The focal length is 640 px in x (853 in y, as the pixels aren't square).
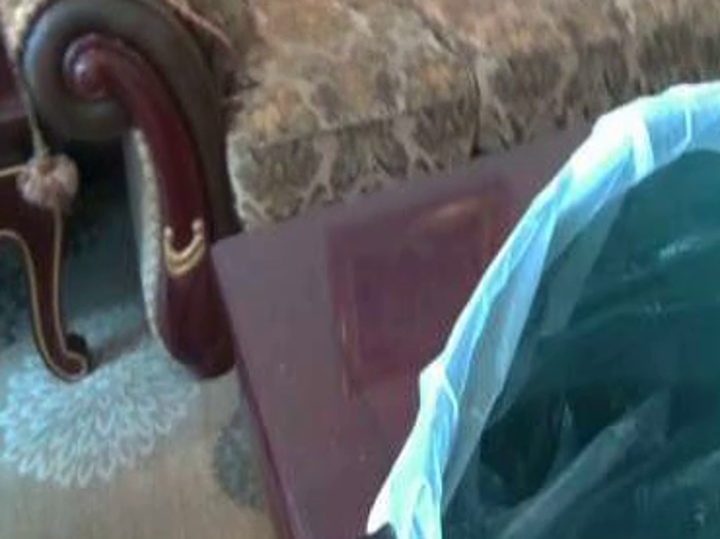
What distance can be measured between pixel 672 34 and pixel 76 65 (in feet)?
4.101

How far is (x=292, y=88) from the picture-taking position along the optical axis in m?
1.293

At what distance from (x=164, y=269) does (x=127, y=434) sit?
0.278m

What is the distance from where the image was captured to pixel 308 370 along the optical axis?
692 mm

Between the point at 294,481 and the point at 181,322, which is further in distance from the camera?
the point at 181,322

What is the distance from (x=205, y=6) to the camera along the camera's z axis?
1.258m

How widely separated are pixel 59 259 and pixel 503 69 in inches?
38.01

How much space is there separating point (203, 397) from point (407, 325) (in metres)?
0.789

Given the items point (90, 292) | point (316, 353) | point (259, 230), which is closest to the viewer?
point (316, 353)

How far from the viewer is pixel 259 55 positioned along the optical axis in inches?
53.86

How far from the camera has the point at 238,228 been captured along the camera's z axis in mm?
1296

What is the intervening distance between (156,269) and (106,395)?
0.264m

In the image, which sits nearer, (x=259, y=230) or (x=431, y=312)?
(x=431, y=312)

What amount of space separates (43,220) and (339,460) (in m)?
0.921

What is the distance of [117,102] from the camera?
1.151m

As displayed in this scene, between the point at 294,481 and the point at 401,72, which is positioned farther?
the point at 401,72

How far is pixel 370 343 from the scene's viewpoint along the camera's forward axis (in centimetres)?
70.1

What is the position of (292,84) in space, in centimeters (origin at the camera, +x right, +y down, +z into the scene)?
(-13.5, -27.5, 129.9)

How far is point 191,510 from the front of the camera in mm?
1203

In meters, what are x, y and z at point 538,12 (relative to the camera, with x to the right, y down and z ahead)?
(0.396, -0.427, 1.446)

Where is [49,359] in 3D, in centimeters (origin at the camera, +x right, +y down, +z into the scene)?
(-67.9, 14.8, 138.1)

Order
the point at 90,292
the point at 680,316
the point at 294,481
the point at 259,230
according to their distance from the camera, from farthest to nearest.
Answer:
the point at 90,292, the point at 259,230, the point at 294,481, the point at 680,316

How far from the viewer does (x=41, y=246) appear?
1.289 meters
